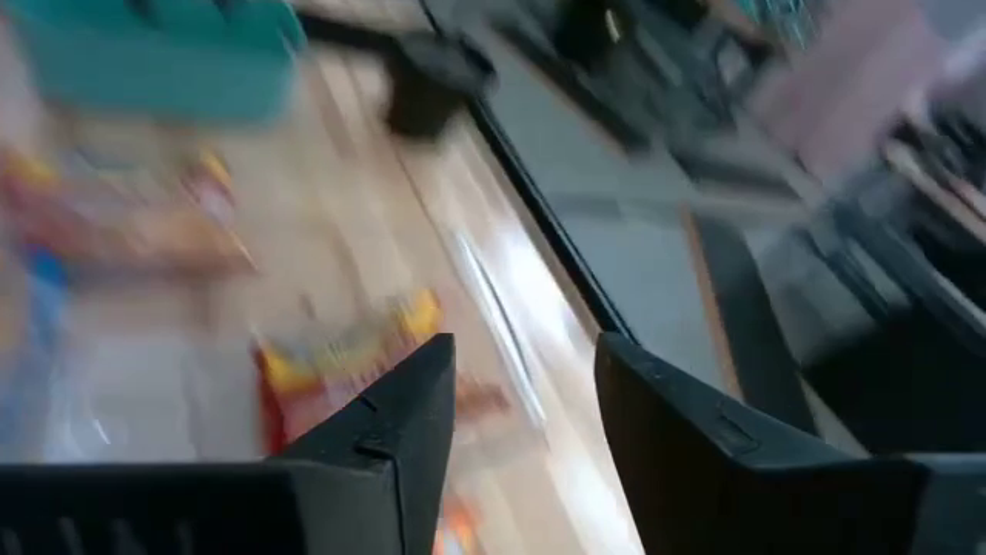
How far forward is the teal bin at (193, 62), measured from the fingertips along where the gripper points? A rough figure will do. About 31 cm.
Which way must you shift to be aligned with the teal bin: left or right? Left.
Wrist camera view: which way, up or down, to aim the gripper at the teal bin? Up.
